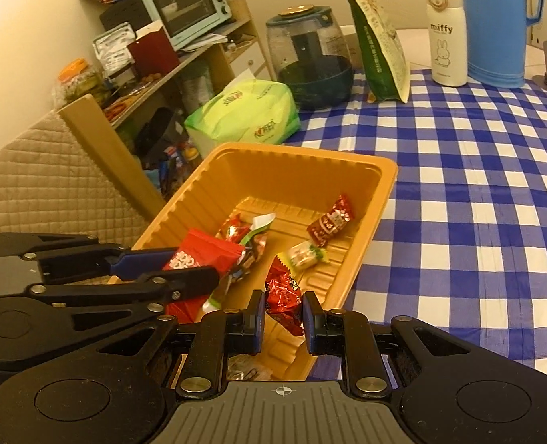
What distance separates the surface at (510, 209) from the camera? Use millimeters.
242 mm or so.

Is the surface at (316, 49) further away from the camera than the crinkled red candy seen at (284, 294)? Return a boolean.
true

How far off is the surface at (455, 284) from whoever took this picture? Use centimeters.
It's roughly 22.1 cm from the lens.

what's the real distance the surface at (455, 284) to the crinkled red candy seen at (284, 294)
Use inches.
I'd say 6.8 in.

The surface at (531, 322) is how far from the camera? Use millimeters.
Close to 170 mm.

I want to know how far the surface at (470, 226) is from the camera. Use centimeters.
Maybe 24.9 cm.

